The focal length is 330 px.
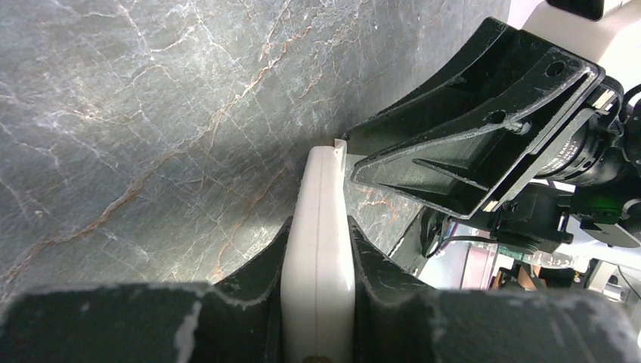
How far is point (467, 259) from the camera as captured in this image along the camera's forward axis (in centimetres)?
82.9

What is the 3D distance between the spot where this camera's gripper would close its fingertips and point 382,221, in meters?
0.17

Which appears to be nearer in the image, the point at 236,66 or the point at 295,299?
the point at 295,299

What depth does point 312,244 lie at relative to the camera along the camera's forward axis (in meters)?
0.08

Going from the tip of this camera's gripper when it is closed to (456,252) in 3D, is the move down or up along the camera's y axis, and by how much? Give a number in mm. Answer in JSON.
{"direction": "down", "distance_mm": 129}

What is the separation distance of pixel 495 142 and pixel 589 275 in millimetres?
966

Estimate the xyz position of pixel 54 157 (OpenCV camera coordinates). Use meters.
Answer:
(-0.077, -0.007, 0.092)

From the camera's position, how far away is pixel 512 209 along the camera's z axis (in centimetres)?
41.3

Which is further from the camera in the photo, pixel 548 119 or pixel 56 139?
pixel 548 119

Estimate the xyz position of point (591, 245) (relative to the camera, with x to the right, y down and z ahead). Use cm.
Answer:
(29.9, 7.1, 36.4)

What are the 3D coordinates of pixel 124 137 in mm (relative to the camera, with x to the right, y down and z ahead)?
(-66, -15, 106)

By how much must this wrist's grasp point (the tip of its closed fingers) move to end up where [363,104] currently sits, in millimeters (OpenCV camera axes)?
(28, -72, 75)

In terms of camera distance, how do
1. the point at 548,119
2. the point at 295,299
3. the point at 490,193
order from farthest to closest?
the point at 490,193, the point at 548,119, the point at 295,299

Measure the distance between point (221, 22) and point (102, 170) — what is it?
0.224 ft

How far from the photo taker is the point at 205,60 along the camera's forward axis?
122 millimetres

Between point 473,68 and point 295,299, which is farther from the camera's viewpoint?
point 473,68

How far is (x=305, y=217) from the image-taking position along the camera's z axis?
0.304 feet

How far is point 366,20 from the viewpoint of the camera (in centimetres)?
20.4

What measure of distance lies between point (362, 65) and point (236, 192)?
120 mm

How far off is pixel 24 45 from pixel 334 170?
10.4 cm

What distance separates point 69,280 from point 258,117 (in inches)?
3.65

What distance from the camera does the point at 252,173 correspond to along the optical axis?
0.16 m

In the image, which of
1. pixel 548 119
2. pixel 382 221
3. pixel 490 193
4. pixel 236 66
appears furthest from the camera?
pixel 382 221

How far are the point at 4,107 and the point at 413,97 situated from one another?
0.595 feet

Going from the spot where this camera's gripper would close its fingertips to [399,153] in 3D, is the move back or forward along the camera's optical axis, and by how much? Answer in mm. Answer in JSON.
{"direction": "forward", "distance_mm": 29}

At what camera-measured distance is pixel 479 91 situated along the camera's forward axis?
200 millimetres

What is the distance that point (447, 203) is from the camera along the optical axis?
0.20 metres
